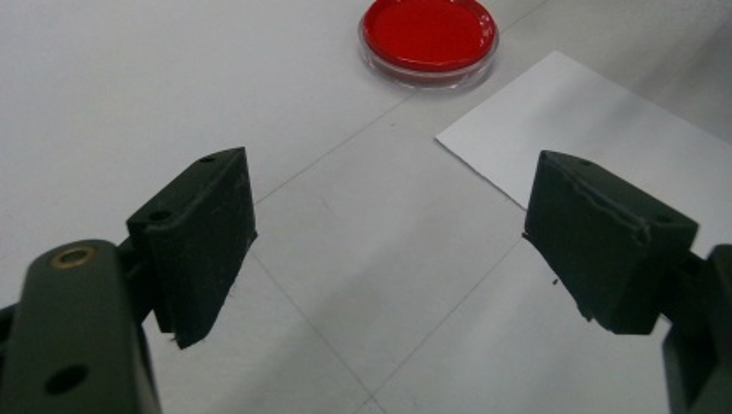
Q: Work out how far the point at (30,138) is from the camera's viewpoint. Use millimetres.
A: That's 187 mm.
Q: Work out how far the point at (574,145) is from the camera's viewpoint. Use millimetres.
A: That's 184 mm.
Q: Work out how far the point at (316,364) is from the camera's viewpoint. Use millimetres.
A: That's 132 mm.
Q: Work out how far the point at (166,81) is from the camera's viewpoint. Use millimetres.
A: That's 210 mm.
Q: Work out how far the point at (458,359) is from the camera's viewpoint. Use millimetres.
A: That's 133 mm.
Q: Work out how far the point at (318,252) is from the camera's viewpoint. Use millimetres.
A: That's 155 mm.
